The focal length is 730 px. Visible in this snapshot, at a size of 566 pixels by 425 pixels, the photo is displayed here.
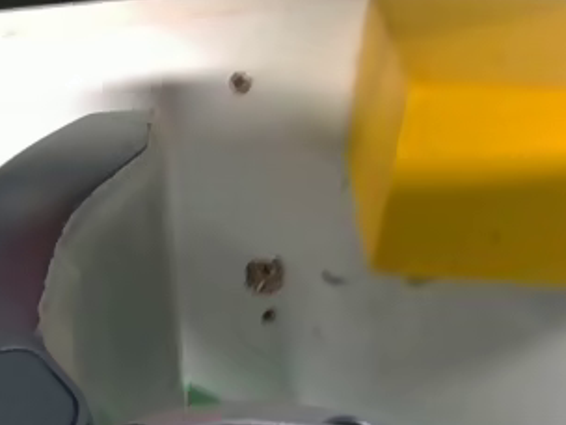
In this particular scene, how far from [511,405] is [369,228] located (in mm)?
112

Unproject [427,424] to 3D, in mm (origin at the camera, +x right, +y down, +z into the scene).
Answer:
(42, 62, 228)

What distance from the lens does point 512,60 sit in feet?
0.396

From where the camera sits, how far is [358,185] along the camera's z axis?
5.86 inches

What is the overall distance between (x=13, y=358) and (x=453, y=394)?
0.557ft

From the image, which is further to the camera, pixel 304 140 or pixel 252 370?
pixel 252 370

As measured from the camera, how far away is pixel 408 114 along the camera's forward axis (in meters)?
0.114

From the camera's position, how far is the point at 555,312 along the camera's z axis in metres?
0.201

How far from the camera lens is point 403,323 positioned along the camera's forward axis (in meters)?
0.201

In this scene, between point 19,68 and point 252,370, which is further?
point 252,370

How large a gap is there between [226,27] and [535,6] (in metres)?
0.058

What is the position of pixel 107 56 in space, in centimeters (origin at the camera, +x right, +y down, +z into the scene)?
(-3.7, -3.3, 14.9)

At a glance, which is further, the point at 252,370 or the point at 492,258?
the point at 252,370

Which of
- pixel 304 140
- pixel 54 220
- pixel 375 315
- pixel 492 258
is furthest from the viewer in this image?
pixel 375 315

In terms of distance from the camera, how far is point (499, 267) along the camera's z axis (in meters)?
0.133

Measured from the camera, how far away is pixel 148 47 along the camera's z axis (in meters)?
0.149

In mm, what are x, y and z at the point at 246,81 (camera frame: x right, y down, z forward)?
(-8, -28, 155)

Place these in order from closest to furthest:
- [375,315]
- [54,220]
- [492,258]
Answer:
1. [54,220]
2. [492,258]
3. [375,315]

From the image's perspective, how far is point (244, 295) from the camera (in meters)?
0.193

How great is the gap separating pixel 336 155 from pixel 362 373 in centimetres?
7.4

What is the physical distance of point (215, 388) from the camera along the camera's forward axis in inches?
8.47

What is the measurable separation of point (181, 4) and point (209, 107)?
0.024 meters
